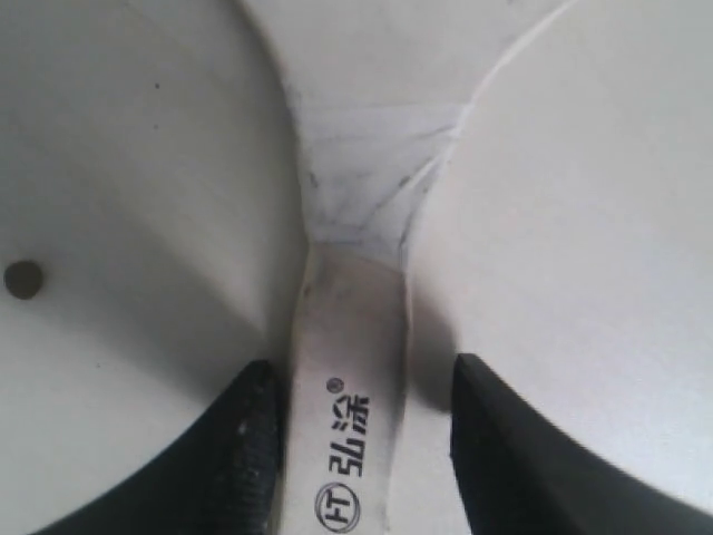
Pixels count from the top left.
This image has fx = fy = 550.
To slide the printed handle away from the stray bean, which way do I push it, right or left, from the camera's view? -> right
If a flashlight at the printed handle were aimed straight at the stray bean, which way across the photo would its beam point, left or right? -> left
